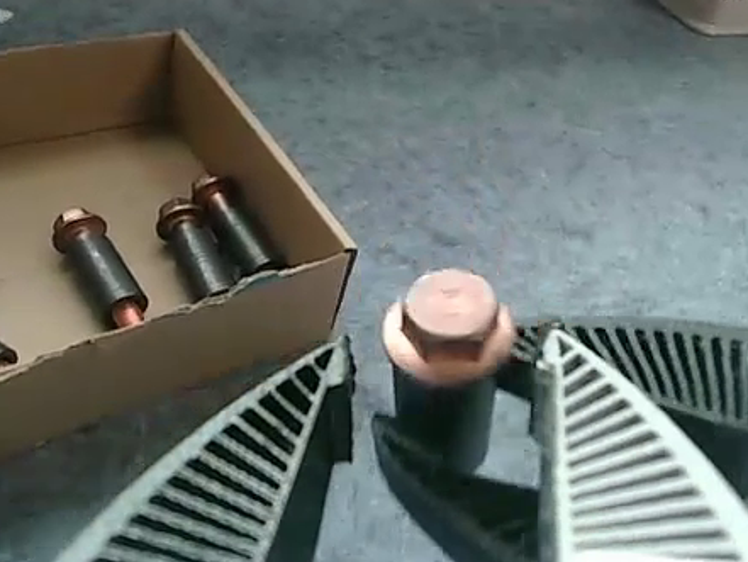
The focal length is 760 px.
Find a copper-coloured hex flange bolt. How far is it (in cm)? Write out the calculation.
Position in the image: (107, 281)
Endpoints: (81, 281), (119, 255)
Size in pixels = √((119 − 81)² + (281 − 255)²) = 46 px
True size ≈ 1.6 cm
Distance = focal length × true size / size in pixels = 760 × 1.6 / 46 = 26.4 cm
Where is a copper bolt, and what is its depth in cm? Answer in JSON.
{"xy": [73, 221], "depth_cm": 29.0}
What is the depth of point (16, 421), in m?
0.231
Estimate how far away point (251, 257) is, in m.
0.304
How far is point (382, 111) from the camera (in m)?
0.431
